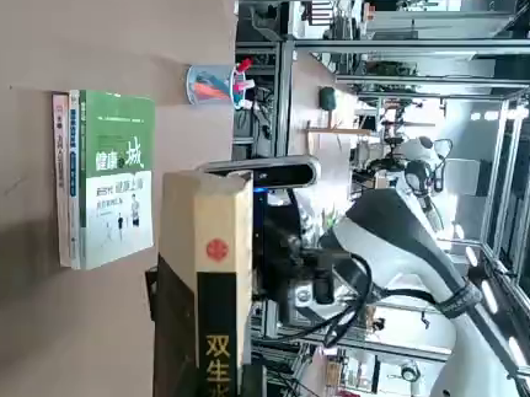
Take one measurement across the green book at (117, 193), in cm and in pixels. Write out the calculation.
True size ≈ 23.6 cm
Edges: (117, 95), (117, 258)
Size in pixels = 258 - 95 = 163 px
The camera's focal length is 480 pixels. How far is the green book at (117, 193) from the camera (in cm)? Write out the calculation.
Distance = focal length · true size / size in pixels = 480 · 23.6 / 163 = 69.5 cm
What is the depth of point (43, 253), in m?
0.624
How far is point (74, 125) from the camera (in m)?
0.609
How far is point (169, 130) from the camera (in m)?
0.920
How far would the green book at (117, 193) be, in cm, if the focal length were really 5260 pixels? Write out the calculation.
Distance = focal length · true size / size in pixels = 5260 · 23.6 / 163 = 761.6 cm
